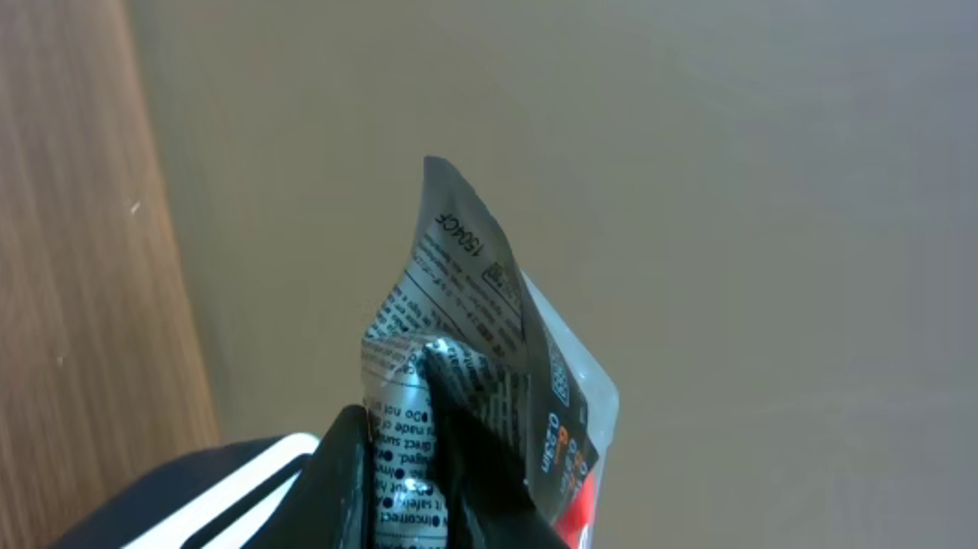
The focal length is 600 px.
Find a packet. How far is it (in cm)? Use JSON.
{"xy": [472, 345], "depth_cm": 9.4}
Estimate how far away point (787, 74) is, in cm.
30.7
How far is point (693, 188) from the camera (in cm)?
31.7
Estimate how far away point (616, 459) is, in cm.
32.8
